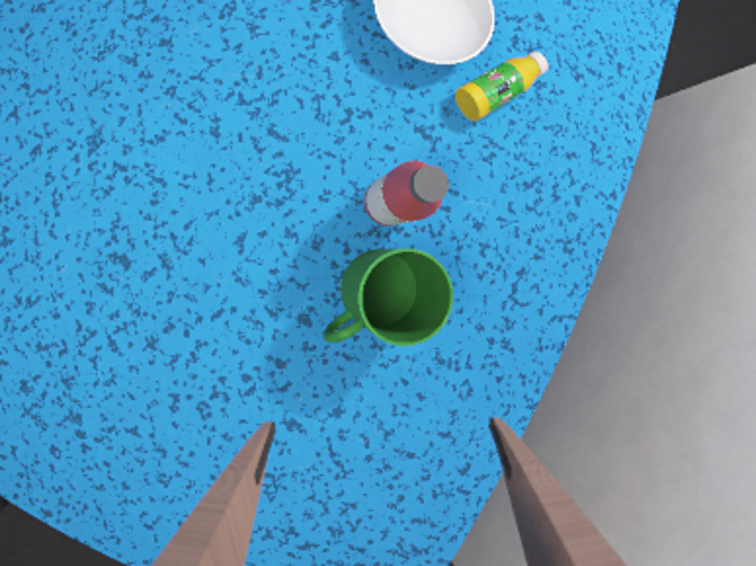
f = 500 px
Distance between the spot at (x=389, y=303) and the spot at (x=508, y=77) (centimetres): 28.9
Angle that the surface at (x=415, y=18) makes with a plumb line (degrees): 90
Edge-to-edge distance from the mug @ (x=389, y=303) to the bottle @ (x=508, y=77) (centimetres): 17.4
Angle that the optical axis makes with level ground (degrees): 77
